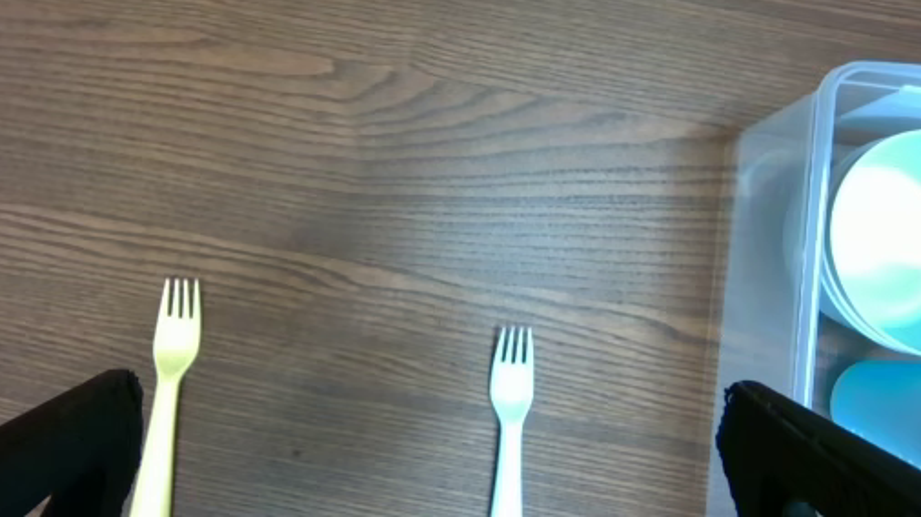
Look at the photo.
Query: In this picture, how far from the camera is the container at (880,99)? Tell me briefly.
Result: It's roughly 30.5 cm from the lens.
Query: Which way should I jog the tool to line it up with the container at (880,99), left or right? Tell me briefly.
Result: From what I can see, right.
